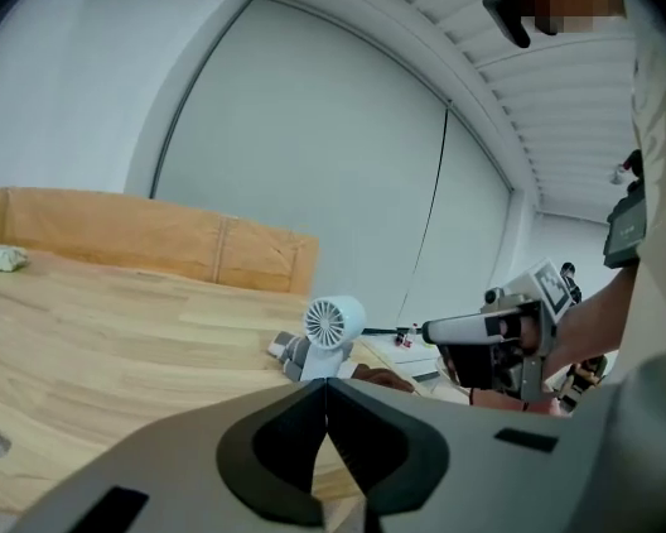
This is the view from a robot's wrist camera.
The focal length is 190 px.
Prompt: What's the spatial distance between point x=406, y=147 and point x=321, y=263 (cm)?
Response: The distance separating point x=406, y=147 and point x=321, y=263 is roughly 104.4 cm.

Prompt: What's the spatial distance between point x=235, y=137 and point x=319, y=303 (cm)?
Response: The distance separating point x=235, y=137 and point x=319, y=303 is roughly 101.1 cm.

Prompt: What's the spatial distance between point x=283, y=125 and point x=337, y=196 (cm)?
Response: The distance separating point x=283, y=125 and point x=337, y=196 is roughly 48.2 cm.

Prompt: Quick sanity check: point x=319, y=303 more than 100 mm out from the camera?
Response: Yes

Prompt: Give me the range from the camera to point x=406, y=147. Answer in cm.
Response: In camera coordinates, point x=406, y=147 has a depth of 123.6 cm.

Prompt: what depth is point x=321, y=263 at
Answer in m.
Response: Relative to the camera, point x=321, y=263 sits at a depth of 1.094 m.

